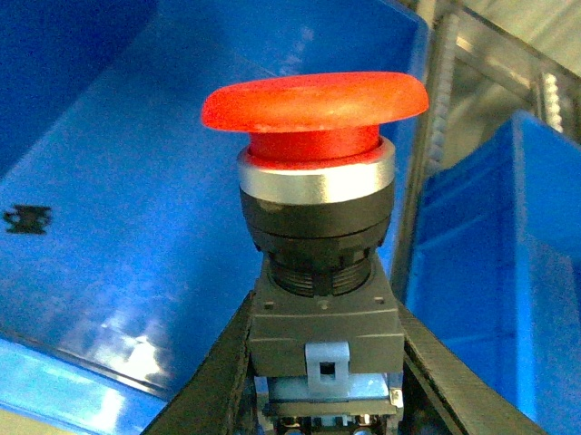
**Question:** Report the depth difference of the spot at pixel column 180, row 149 with respect to the spot at pixel column 315, row 176. Round it.
**Answer:** 0.35 metres

**Question:** What distance is the red button at column 313, row 104 from the camera at? Round it.
**Answer:** 0.06 metres

**Question:** The spot at pixel column 78, row 160: less than 0.8 metres from camera? (yes/no)
**Answer:** yes

**Question:** Compared with the spot at pixel column 89, row 119, is the spot at pixel column 245, row 378 farther from the camera? (yes/no)
**Answer:** no

**Question:** Distance, the red button at column 313, row 104 to the spot at pixel column 245, row 378? Round it.
**Answer:** 0.05 metres

**Question:** The spot at pixel column 499, row 401 and the spot at pixel column 269, row 66: which of them is farther from the lens?
**Answer:** the spot at pixel column 269, row 66

**Question:** What's the as-the-crow-flies distance from the spot at pixel column 180, row 149 to the spot at pixel column 499, row 401? Round it.
**Answer:** 0.40 metres

**Question:** Distance from the spot at pixel column 269, row 66 to the spot at pixel column 89, row 119? Round it.
**Answer:** 0.27 metres

